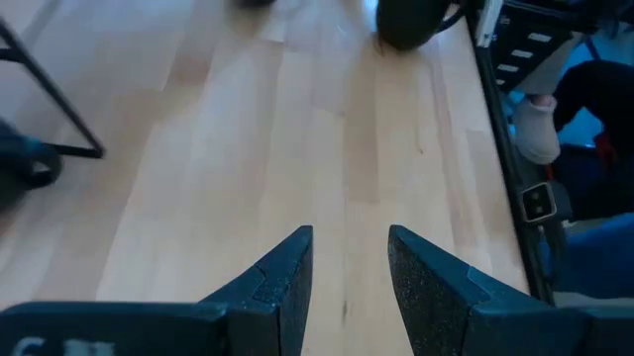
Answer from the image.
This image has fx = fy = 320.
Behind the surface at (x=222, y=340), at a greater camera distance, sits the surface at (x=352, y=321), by 29.1 cm.
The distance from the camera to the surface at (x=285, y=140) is 40.5 cm.
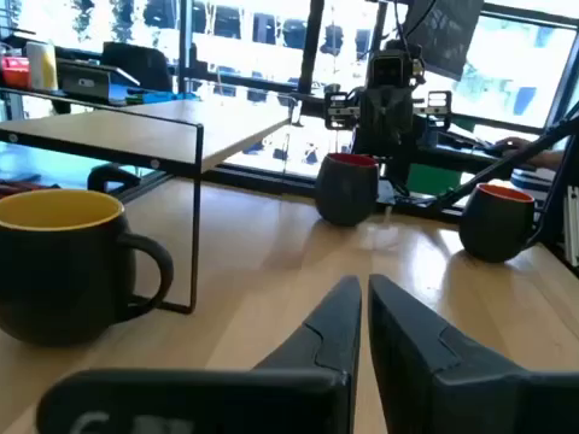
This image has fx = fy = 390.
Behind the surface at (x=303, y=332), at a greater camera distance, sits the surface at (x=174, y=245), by 43.6 cm.
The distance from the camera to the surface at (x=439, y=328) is 7.0 cm.
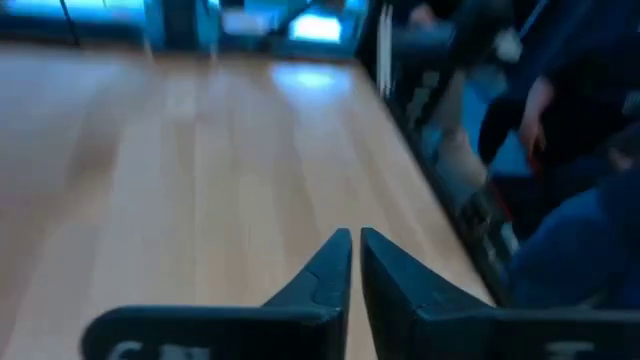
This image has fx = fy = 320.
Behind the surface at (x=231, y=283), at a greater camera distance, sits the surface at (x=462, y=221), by 10.7 cm.
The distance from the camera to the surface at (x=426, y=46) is 74.1 cm.
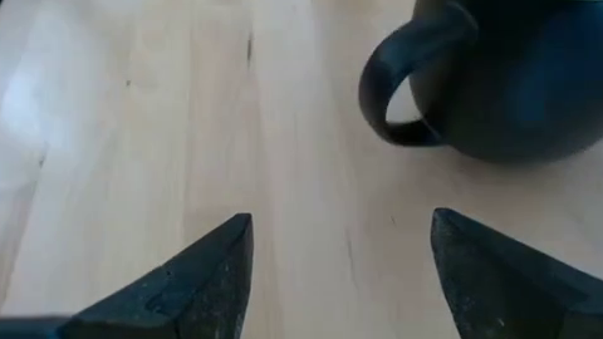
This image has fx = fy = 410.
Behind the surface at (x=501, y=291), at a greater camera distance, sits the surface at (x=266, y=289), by 12.0 cm.
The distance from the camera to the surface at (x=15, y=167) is 26.2 cm.
